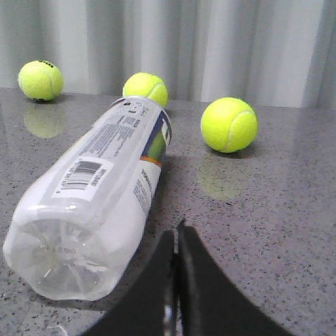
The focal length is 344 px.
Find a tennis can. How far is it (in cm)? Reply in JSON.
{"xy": [94, 196], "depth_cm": 18.3}
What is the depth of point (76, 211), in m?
0.174
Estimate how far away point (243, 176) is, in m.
0.368
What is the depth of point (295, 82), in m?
0.613
